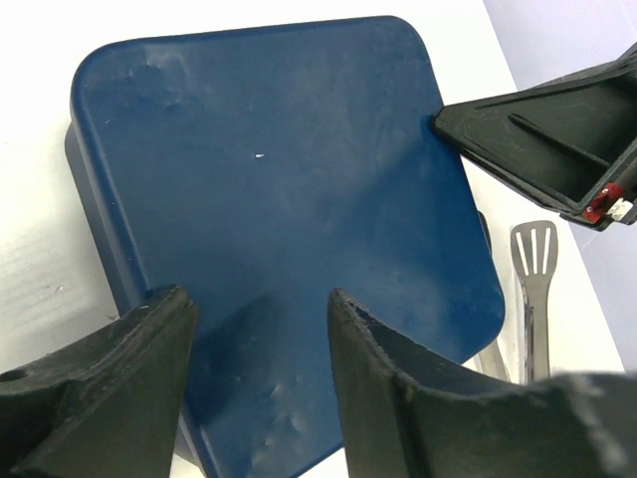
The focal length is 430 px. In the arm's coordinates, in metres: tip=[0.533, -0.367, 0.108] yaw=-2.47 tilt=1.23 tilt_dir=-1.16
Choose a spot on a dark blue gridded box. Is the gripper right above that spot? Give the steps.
Dark blue gridded box: pixel (271, 179)
Where the gripper would land: (228, 299)
Gap right in the picture ≈ 0.015 m
Gap up in the picture ≈ 0.051 m
Picture right, in the arm's axes = (cos(yaw), sin(yaw)) = (cos(-2.47), sin(-2.47)) = (-0.783, -0.622)
Picture up, in the arm's axes = (-sin(yaw), cos(yaw)) = (0.622, -0.783)
Move = gap right · picture right + gap up · picture up = 0.015 · (-0.783, -0.622) + 0.051 · (0.622, -0.783) = (0.020, -0.049) m
New position = tip + move = (0.533, -0.367) + (0.020, -0.049) = (0.553, -0.416) m
Distance to move = √(0.020² + (-0.049)²) = 0.053 m
Lined up (within 0.02 m)? 0.053 ≥ 0.02, so no
